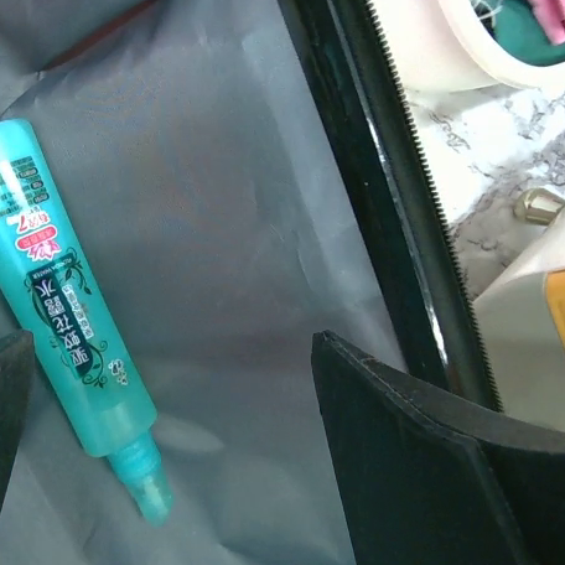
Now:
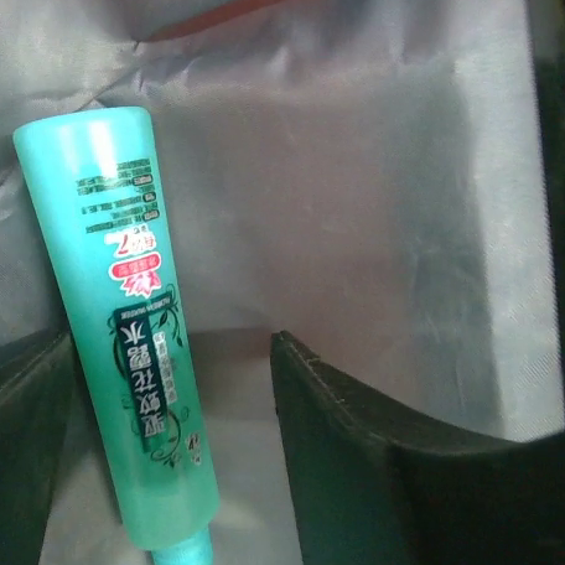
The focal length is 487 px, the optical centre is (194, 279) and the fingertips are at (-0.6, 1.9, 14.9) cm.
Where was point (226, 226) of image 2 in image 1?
[112, 192]
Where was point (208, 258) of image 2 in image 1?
[104, 220]
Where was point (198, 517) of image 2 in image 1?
[138, 425]
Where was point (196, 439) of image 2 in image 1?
[119, 365]
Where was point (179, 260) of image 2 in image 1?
[78, 228]
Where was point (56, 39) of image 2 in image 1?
out of view
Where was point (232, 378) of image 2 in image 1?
[144, 313]
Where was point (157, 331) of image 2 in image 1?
[64, 284]
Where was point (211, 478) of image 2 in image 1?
[143, 395]
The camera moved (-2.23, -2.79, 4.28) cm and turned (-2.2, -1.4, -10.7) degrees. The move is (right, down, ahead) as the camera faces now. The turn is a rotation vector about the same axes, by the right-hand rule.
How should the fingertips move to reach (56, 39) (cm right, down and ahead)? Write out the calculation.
In image 1: out of view, so can't triangulate
Estimated depth ≈ 13.0 cm
Right of the camera = (x − centre x) × depth ÷ focal length = (56 − 194) × 13.0 ÷ 487 = -3.7 cm
Down from the camera = (y − centre y) × depth ÷ focal length = (39 − 279) × 13.0 ÷ 487 = -6.4 cm
From the fingertips = (right, down, depth) − fingertips = (-3.7, -6.4, 13.0) − (-0.6, 1.9, 14.9) = (-3.1, -8.3, -1.9) cm
If I closed now, would that point be between the fingertips? no
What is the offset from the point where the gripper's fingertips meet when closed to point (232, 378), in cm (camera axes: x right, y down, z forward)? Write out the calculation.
In image 1: (144, 313)
Lens distortion: small
With the camera's turn undone = (144, 313) rotated by (2.2, 1.4, 10.7) degrees = (152, 286)
Parallax in y = 286 − 378 = -92 px
Pixels from centre = 286 − 279 = 7 px
Depth = (focal length × move down − pixels from centre × move ahead) ÷ parallax = (487 × (-2.79) − 7 × 4.28) ÷ (-92) = (-1358.73 − 29.96) ÷ (-92) = -1388.69 ÷ (-92) = 15.1 cm
Right of the camera = (x − centre x) × depth ÷ focal length = (232 − 194) × 15.1 ÷ 487 = 1.2 cm
Down from the camera = (y − centre y) × depth ÷ focal length = (378 − 279) × 15.1 ÷ 487 = 3.1 cm
From the fingertips = (right, down, depth) − fingertips = (1.2, 3.1, 15.1) − (-0.6, 1.9, 14.9) = (1.8, 1.2, 0.2) cm
If I closed now, would that point be between the fingertips? yes
